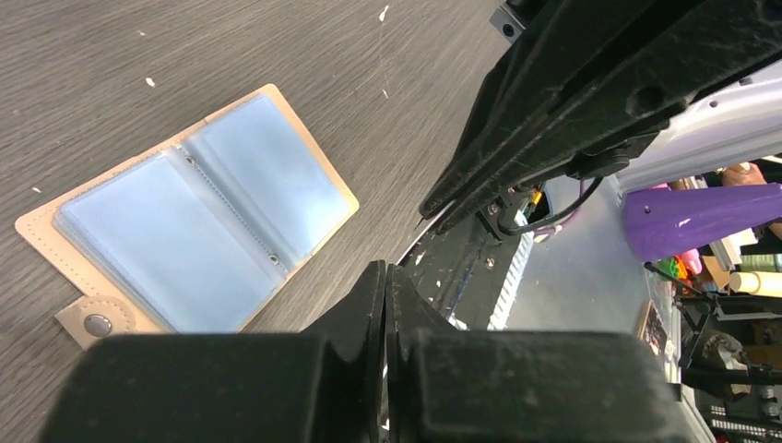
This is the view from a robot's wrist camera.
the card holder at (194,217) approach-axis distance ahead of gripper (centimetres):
5.5
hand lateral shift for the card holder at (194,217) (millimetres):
left 101
